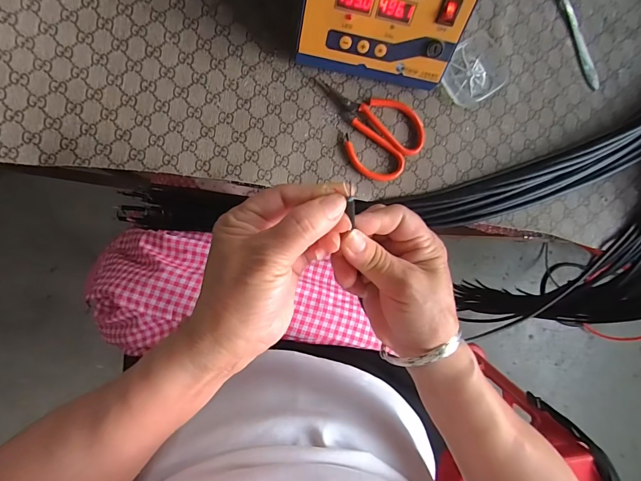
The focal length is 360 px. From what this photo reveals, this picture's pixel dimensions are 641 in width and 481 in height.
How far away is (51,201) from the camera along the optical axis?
0.93m

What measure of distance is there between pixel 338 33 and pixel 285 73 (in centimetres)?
6.2

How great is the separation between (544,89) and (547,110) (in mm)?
22

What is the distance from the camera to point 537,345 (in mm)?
934

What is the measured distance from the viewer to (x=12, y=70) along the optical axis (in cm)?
29.5

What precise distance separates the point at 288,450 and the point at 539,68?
42.1cm

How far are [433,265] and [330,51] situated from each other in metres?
0.20

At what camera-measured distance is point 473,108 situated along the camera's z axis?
36.6cm

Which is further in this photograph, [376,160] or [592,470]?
[592,470]

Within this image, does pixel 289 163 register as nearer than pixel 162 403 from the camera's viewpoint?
No

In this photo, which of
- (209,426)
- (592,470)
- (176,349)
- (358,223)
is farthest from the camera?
(592,470)

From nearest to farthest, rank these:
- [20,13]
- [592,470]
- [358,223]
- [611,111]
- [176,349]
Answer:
[176,349], [358,223], [20,13], [611,111], [592,470]

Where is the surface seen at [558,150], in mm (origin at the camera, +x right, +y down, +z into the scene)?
(244, -92, 374)

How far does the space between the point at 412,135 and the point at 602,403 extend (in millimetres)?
947

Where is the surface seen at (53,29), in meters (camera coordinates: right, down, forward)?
(-0.222, -0.176, 0.304)

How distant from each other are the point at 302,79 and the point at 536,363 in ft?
3.09

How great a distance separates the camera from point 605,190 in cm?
37.7

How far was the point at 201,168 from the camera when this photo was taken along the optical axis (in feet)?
1.08

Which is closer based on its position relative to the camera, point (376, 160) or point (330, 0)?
point (330, 0)

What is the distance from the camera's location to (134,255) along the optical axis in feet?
1.23

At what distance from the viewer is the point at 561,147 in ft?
1.23

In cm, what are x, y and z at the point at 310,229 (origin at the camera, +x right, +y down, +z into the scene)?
(-0.5, -0.6, 19.3)

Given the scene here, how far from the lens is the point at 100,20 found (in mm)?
312
